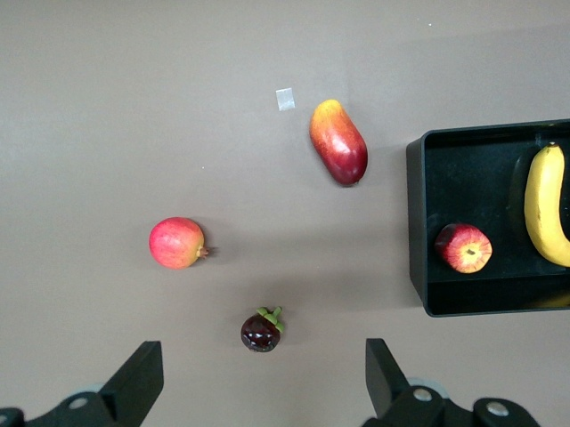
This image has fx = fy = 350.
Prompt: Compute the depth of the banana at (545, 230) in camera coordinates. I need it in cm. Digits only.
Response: 48.2

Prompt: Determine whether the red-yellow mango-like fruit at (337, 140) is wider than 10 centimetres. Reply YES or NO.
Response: NO

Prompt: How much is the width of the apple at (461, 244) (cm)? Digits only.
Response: 7.3

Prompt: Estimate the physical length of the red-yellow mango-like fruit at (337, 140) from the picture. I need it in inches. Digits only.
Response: 4.5

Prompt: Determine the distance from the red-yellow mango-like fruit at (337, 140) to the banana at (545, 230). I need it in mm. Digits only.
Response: 322

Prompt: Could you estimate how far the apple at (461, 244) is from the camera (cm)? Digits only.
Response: 46.9

